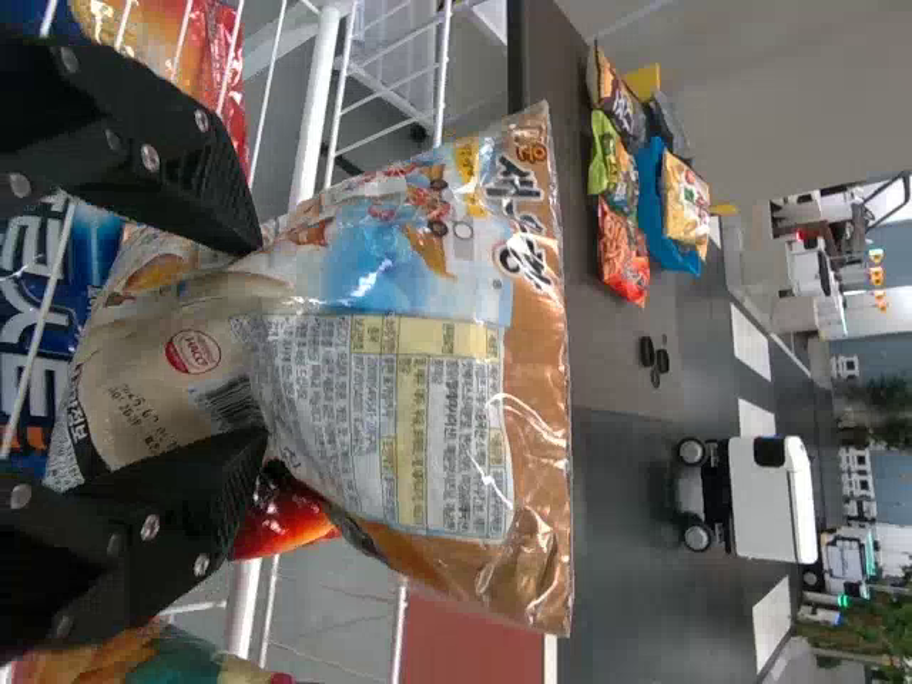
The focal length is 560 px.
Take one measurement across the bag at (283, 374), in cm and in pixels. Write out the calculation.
Physical size ≈ 14.7 cm
Endpoints: (72, 379), (566, 368)
Apparent size = √((566 - 72)² + (379 - 368)²) = 494 px
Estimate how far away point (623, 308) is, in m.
1.131
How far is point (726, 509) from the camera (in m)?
3.414
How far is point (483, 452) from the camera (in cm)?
15.1
